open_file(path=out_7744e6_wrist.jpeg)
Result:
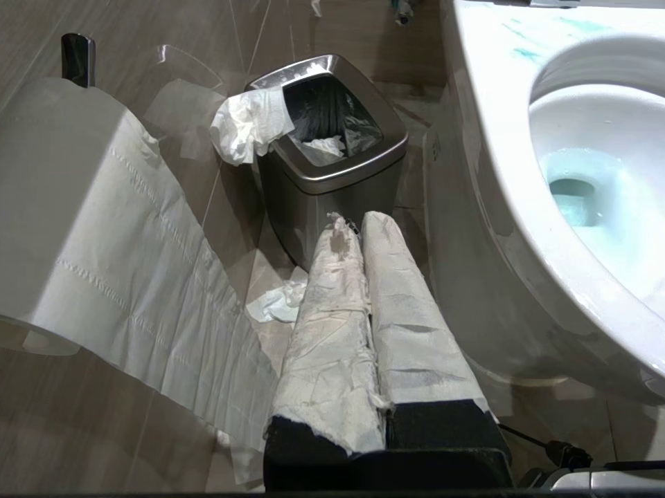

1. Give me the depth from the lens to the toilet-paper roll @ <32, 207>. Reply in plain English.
16.2 centimetres.
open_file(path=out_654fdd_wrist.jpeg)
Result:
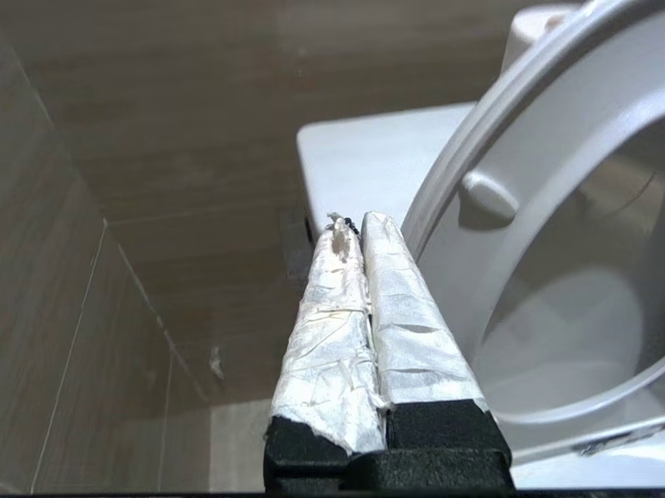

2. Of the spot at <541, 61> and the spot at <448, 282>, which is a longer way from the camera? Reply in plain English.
The spot at <448, 282> sits farther back.
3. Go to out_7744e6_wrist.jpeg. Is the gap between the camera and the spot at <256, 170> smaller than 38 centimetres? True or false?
false
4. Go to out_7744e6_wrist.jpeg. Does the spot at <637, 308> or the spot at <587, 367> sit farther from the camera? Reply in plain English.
That's the spot at <587, 367>.
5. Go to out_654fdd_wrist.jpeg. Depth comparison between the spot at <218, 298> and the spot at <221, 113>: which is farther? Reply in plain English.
Looks like the spot at <218, 298>.
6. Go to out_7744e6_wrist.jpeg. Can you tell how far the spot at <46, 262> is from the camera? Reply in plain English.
The spot at <46, 262> sits about 15.8 centimetres away.
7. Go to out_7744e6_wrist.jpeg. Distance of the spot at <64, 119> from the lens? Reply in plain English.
Around 18.1 centimetres.
